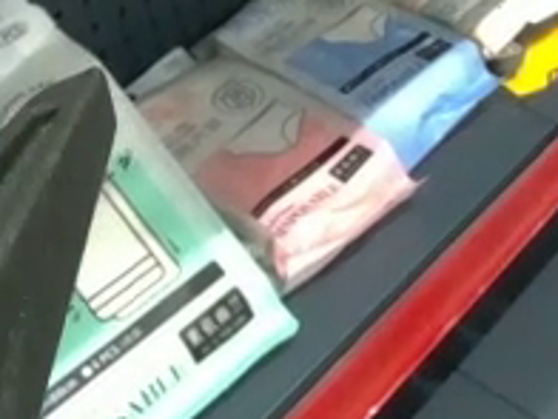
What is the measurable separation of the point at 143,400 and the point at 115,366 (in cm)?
2.3

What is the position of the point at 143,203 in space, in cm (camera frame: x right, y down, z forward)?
(-7.2, -0.4, 53.7)

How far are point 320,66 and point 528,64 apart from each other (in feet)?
0.526

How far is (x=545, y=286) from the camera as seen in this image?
3.389 ft

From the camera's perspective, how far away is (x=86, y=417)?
0.498 meters

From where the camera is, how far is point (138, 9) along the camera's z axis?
2.392 feet

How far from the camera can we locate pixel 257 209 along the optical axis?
58.2cm

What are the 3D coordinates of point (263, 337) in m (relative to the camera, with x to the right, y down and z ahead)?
(-0.006, 0.072, 0.541)

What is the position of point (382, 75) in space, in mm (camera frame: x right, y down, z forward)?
(74, -93, 648)

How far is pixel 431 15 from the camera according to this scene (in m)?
0.696

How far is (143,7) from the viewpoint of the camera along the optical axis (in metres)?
0.730

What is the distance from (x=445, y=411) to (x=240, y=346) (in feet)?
1.560

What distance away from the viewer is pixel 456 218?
61.6 cm

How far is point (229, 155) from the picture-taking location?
61.9 cm

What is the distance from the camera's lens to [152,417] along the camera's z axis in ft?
1.671
